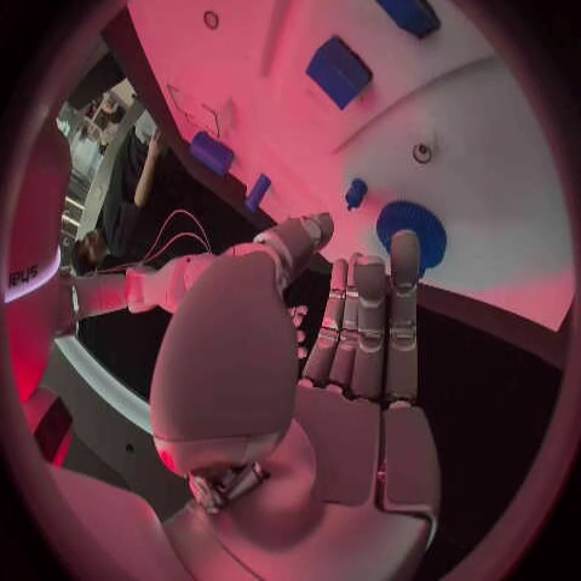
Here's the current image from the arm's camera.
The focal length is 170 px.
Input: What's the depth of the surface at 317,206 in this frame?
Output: about 183 millimeters
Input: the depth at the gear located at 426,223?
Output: about 87 millimeters
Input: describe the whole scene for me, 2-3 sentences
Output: A jointed robot hand fills the lower part of a round fisheye view, with another robot arm at the left. Beyond the fingers is a pale surface holding several blue and purple parts, including a round ribbed one. The area is lit pinkish red, and people are partly visible in the background at the left.
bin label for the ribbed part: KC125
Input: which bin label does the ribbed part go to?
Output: The ribbed part goes to bin KC125.
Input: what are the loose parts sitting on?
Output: a white work surface
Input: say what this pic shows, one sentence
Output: A fisheye view of a grey robot hand reaching toward a white work surface with blue and purple parts on it, under pinkish-red light.
